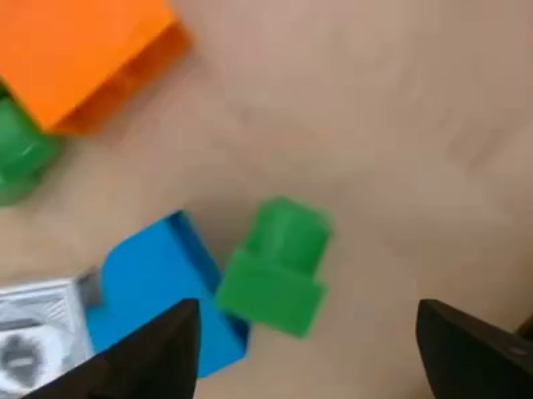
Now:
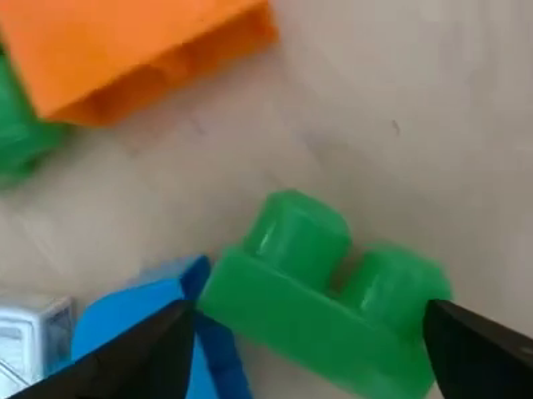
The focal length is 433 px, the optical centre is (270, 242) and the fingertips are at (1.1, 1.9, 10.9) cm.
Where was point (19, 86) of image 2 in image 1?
[23, 113]
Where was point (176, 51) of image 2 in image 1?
[124, 68]
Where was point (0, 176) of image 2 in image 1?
[20, 184]
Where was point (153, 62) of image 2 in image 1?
[111, 79]
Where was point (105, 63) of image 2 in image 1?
[79, 85]
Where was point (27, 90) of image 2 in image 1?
[29, 114]
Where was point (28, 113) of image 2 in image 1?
[34, 132]
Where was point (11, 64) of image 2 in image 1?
[13, 99]
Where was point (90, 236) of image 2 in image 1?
[95, 216]
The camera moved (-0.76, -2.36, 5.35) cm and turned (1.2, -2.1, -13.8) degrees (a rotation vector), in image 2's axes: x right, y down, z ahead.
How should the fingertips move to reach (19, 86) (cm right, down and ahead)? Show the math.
Same point in image 1: (23, 113)
Lens distortion: small
Without the rotation = (23, 113) rotated by (-1.2, 2.1, 13.8) degrees = (81, 73)
Parallax in x = 81 - 19 = 62 px
Pixels from centre = 81 - 270 = -189 px
Depth = (focal length * move right - pixels from centre * move ahead) / parallax = (433 * (-0.76) - (-189) * 5.35) / 62 = (-329.08 - (-1011.15)) / 62 = 682.07 / 62 = 11.0 cm
Right of the camera = (x - centre x) * depth / focal length = (19 - 270) * 11.0 / 433 = -6.4 cm
Down from the camera = (y - centre y) * depth / focal length = (86 - 242) * 11.0 / 433 = -4.0 cm
From the fingertips = (right, down, depth) - fingertips = (-6.4, -4.0, 11.0) - (1.1, 1.9, 10.9) = (-7.5, -5.9, 0.1) cm
Would the fingertips close on that exact spot? no
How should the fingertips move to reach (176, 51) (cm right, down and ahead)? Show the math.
Same point in image 1: (124, 68)
Lens distortion: small, but there's too little parallax to triangulate reliably
Depth by eye ~ 10.8 cm
Right of the camera = (x - centre x) * depth / focal length = (176 - 270) * 10.8 / 433 = -2.3 cm
Down from the camera = (y - centre y) * depth / focal length = (51 - 242) * 10.8 / 433 = -4.8 cm
From the fingertips = (right, down, depth) - fingertips = (-2.3, -4.8, 10.8) - (1.1, 1.9, 10.9) = (-3.4, -6.7, -0.1) cm
Would the fingertips close on that exact spot? no
